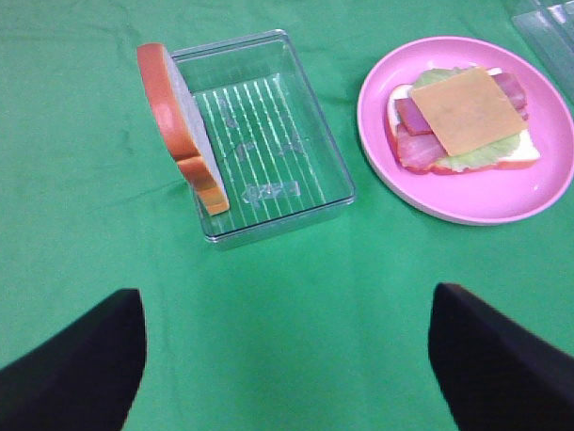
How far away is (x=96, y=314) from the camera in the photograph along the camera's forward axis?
3.99 inches

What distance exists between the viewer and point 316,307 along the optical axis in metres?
0.400

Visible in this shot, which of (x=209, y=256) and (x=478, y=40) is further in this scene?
(x=478, y=40)

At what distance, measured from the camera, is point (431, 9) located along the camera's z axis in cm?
54.1

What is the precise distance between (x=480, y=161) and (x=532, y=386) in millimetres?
387

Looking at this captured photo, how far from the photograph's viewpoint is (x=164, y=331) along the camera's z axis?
386mm

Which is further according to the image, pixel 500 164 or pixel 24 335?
pixel 500 164

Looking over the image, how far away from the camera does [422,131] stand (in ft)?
1.413

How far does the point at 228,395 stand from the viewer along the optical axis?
1.219ft

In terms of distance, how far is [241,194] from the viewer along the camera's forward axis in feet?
1.421

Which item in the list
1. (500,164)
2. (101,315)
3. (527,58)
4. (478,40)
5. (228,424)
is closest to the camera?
(101,315)

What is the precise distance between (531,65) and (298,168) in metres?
0.260

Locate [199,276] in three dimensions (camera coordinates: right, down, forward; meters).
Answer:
(-0.075, 0.052, 0.404)

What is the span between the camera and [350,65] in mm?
502

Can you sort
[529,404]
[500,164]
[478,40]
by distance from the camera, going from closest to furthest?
[529,404], [500,164], [478,40]

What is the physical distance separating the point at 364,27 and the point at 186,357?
1.299ft

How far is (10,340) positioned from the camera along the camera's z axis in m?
0.378

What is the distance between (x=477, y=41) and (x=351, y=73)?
132mm

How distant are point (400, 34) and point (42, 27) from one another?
39.3 cm

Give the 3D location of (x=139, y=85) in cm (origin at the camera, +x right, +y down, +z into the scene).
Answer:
(-15.2, -13.4, 47.6)

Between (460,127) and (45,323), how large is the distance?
1.308 ft

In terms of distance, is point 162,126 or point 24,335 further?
point 24,335

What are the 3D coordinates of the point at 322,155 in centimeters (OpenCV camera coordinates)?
(3.3, -5.6, 43.1)
